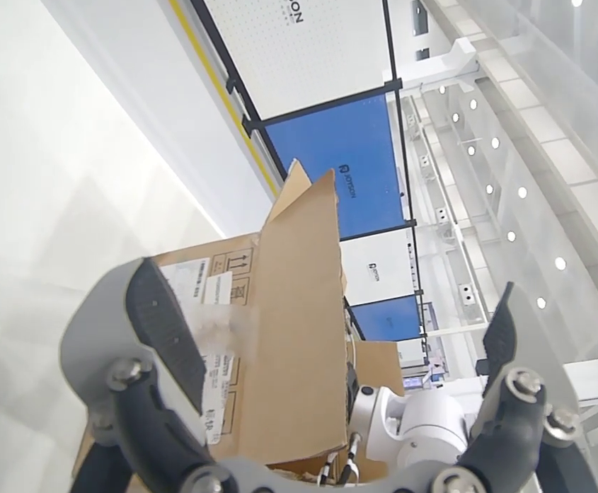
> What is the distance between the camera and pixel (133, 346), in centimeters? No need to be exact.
8 centimeters
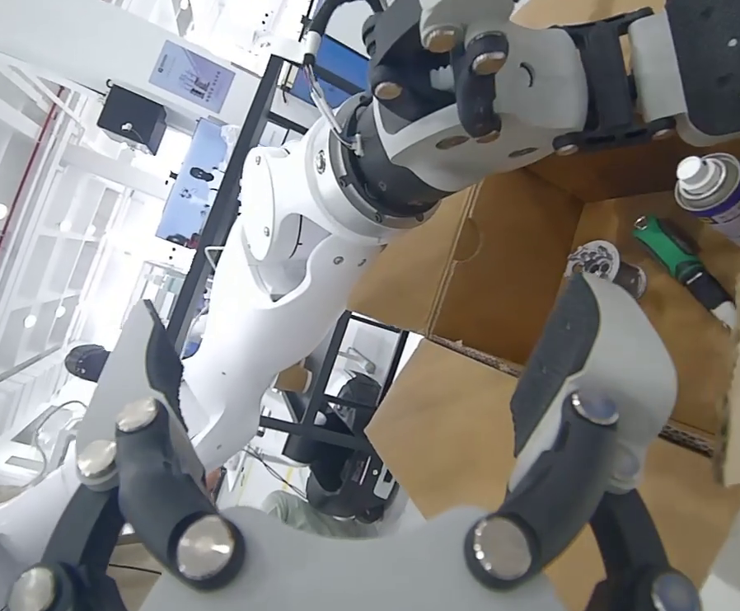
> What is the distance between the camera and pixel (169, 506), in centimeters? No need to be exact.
7 centimeters
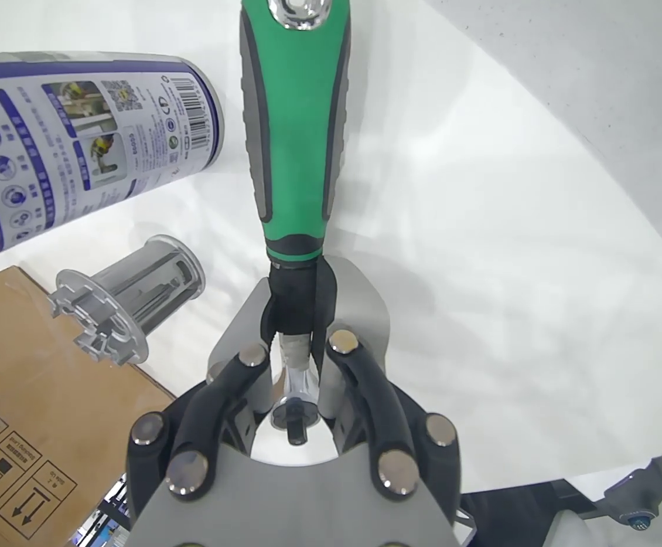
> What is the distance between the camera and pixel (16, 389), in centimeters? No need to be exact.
21 centimeters
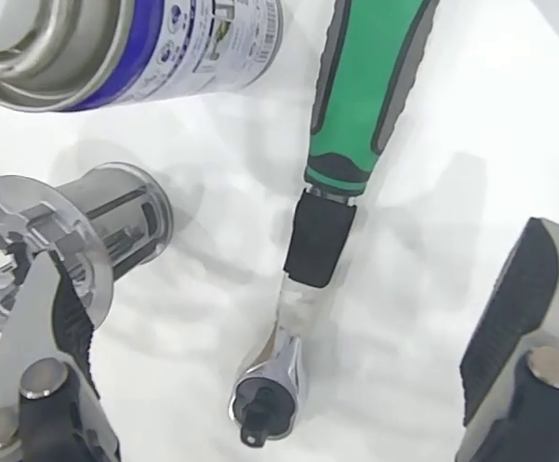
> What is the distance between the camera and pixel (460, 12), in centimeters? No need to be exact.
14 centimeters
